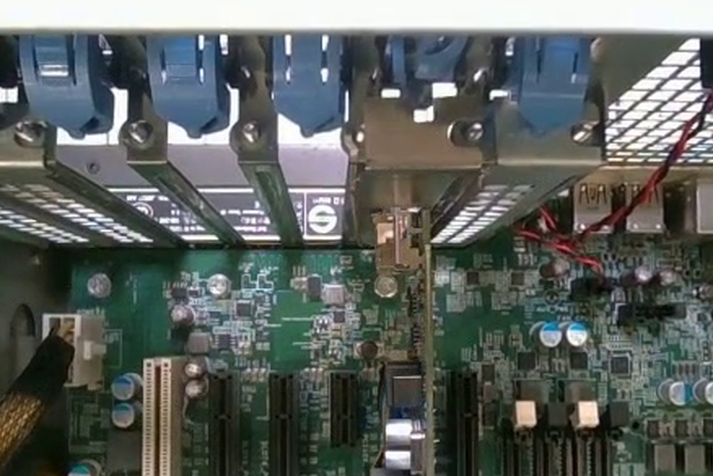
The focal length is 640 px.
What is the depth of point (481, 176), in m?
0.126
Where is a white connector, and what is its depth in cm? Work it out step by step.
Position in the image: (82, 328)
Edge pixels: (74, 313), (74, 387)
Size in the image = 387 - 313 = 74 px
Physical size: about 2.3 cm
Depth = focal length * physical size / size in the image = 640 * 2.3 / 74 = 19.9 cm
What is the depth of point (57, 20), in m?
0.075
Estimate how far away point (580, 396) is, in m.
0.221
